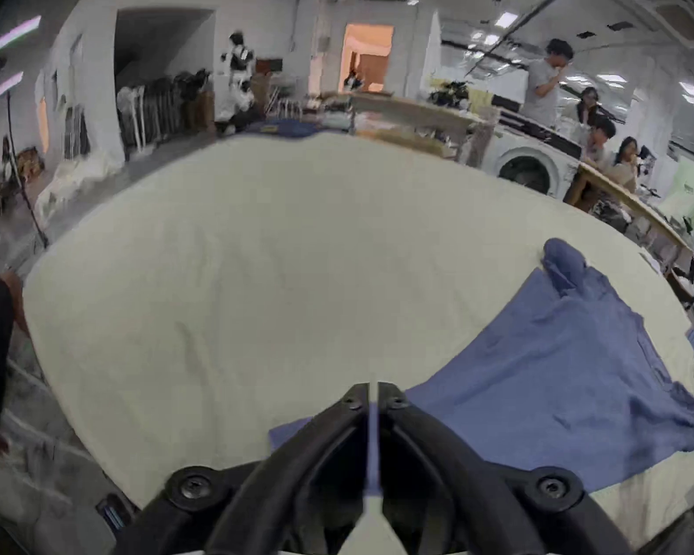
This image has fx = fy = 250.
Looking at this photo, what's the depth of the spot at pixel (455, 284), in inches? Somewhere near 12.7 in.
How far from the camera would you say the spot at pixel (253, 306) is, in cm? The depth is 26.6 cm.
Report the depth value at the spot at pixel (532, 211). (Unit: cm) It's roughly 59.2 cm from the lens.
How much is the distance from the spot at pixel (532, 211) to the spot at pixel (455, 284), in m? Around 0.523 m, point to point.
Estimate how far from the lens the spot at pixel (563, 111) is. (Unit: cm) I'd say 103.1 cm.
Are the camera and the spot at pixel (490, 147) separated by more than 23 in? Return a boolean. True
